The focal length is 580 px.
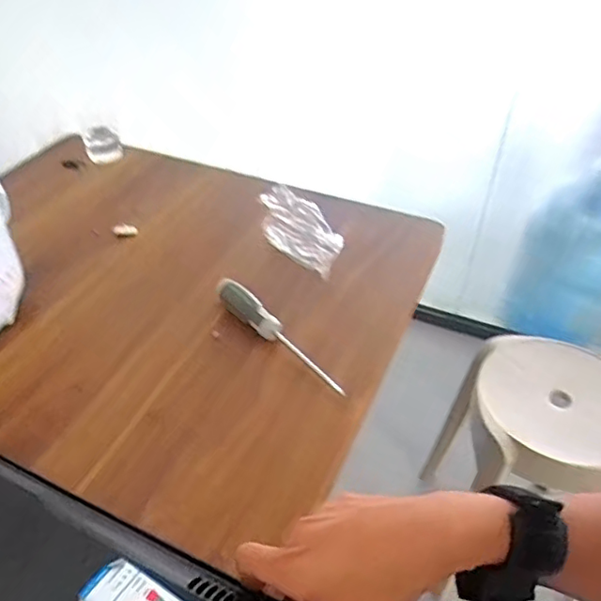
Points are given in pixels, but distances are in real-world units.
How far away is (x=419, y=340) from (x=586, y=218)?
470 mm

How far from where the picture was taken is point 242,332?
1.897 ft

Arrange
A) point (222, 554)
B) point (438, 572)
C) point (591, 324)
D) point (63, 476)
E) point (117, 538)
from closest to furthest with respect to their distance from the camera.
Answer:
point (438, 572)
point (117, 538)
point (222, 554)
point (63, 476)
point (591, 324)

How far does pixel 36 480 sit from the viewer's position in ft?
1.432

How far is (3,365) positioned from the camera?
0.554 metres

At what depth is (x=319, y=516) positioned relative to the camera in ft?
1.152

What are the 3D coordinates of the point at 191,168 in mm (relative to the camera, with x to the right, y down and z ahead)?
(-158, -190, 847)

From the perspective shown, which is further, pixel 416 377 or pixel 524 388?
pixel 416 377

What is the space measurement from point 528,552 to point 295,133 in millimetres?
1547

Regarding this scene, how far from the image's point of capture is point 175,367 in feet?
1.846

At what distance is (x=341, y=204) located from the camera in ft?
2.536

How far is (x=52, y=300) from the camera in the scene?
2.064 ft

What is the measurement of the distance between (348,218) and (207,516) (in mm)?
439

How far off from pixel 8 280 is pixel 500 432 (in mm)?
671

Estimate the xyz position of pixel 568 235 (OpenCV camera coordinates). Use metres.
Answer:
(0.619, -0.150, 1.354)

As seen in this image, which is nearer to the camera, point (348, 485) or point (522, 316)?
point (348, 485)

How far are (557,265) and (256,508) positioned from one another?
116.7 centimetres

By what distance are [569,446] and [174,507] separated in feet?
1.976

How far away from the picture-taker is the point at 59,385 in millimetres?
550

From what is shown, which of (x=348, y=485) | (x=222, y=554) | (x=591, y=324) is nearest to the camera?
(x=222, y=554)

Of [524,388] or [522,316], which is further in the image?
[522,316]

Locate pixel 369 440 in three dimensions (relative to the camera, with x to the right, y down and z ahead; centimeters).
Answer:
(15.3, 31.1, 127.4)

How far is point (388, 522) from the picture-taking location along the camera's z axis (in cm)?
31.5
